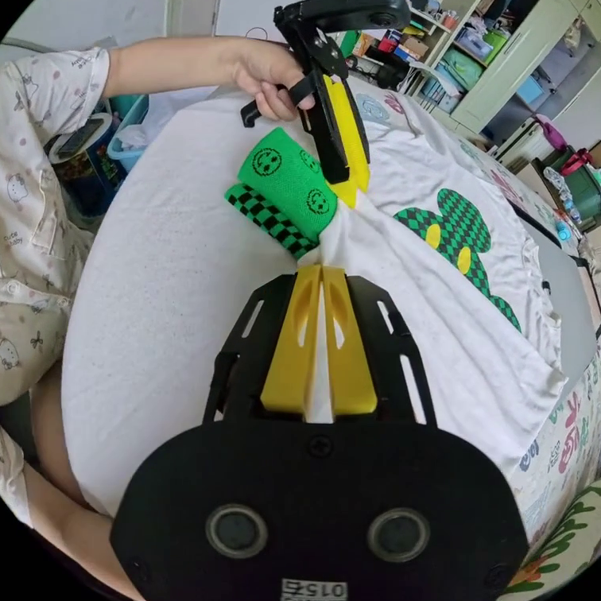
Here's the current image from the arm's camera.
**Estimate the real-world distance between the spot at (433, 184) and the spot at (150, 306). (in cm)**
That's roughly 48.3cm.

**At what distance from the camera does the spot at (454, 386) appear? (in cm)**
About 22.3cm from the camera.

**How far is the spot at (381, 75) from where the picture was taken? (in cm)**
145.4cm.

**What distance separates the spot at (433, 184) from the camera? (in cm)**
Close to 34.5cm.

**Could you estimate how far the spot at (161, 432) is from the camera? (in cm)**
That's 15.8cm.

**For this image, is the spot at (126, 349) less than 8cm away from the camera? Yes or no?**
No

